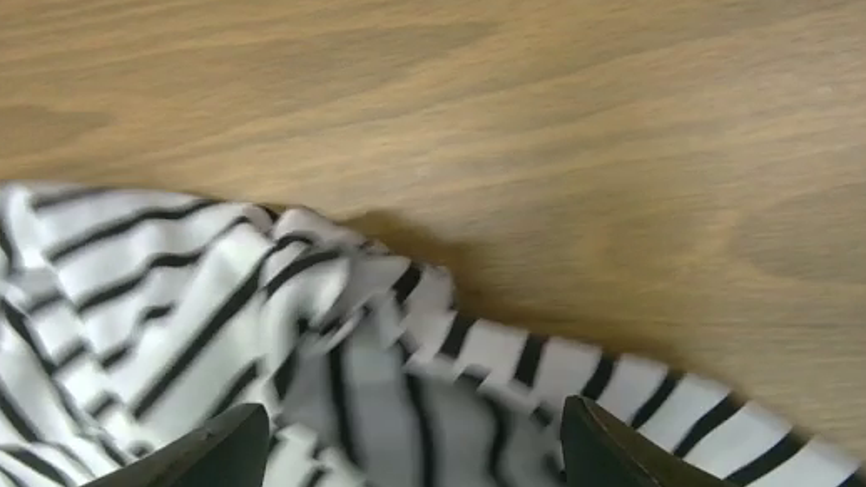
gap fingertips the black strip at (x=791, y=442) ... 0.11 m
